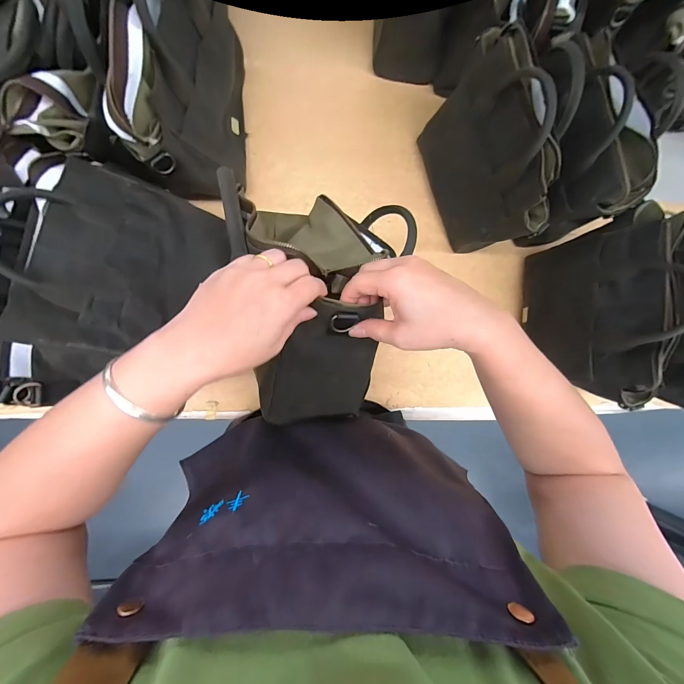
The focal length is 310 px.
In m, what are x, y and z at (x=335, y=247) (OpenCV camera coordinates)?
(-0.008, -0.126, 0.419)

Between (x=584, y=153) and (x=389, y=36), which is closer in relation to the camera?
(x=584, y=153)

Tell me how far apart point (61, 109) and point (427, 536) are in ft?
1.923

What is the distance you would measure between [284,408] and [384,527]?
0.611ft

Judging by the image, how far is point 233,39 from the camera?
0.487 m

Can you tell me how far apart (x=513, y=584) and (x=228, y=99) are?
2.270 ft

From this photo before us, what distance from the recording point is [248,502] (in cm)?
22.6

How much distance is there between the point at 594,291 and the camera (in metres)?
0.472

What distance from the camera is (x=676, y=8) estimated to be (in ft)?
1.618

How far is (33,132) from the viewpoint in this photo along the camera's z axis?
14.28 inches

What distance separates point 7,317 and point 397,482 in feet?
1.463

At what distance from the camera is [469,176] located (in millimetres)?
514

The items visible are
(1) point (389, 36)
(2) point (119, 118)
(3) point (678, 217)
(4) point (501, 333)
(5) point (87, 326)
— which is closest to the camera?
(4) point (501, 333)

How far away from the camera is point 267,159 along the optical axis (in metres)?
0.574

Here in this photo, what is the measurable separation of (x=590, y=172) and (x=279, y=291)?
50.5 centimetres

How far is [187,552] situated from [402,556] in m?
0.138

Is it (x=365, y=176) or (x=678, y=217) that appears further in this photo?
(x=365, y=176)

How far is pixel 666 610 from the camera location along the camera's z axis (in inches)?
6.67

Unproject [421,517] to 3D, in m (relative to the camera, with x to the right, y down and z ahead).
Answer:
(0.055, 0.121, 0.215)

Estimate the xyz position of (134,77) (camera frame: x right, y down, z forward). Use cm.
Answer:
(-22.7, -28.9, 34.2)

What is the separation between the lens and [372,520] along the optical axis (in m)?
0.207

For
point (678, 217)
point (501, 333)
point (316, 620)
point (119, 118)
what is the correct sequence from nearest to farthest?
point (316, 620) < point (501, 333) < point (119, 118) < point (678, 217)
